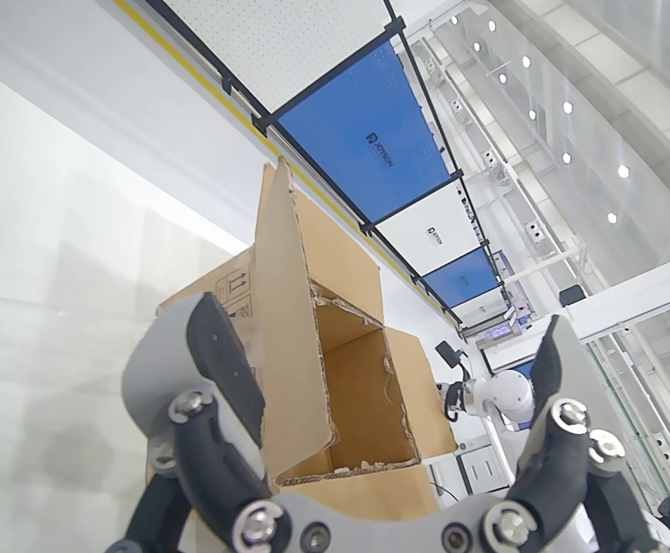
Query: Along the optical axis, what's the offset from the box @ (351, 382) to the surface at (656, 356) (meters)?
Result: ~4.61 m
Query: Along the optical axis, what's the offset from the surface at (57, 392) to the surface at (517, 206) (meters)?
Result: ~6.07 m
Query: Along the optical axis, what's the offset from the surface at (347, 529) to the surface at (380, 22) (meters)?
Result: ~2.01 m
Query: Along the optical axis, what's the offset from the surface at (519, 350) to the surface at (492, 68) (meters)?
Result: ~0.98 m
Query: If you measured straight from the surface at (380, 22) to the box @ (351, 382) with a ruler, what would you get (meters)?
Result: ~2.30 m
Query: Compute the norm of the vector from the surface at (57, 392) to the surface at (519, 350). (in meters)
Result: ~6.57 m
